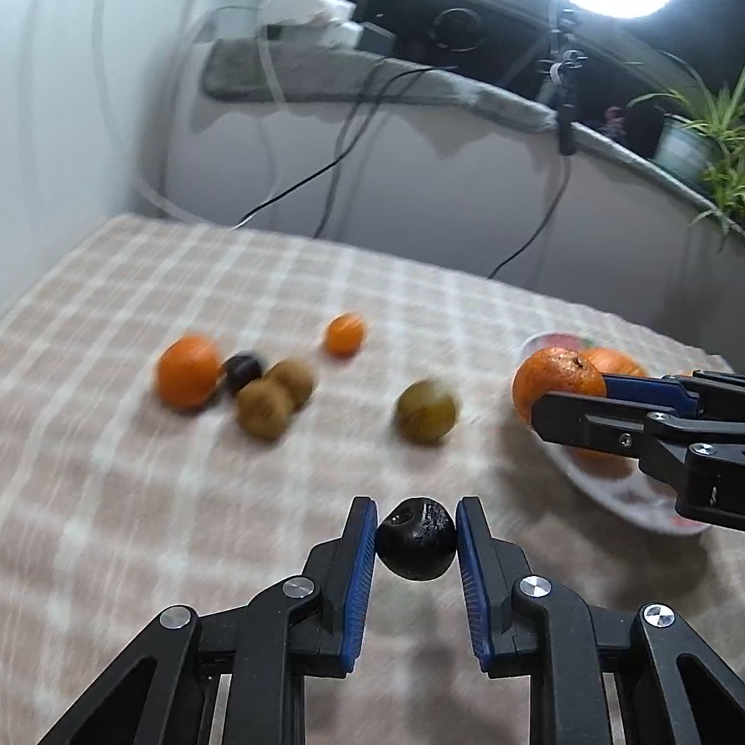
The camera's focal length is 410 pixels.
The distance between the lens and the small dark fruit is 11 cm.
The direct distance between the small dark fruit at pixel (416, 540) and the potted plant at pixel (705, 141) works out to 73 cm.
The potted plant lies at roughly 43 cm from the camera.
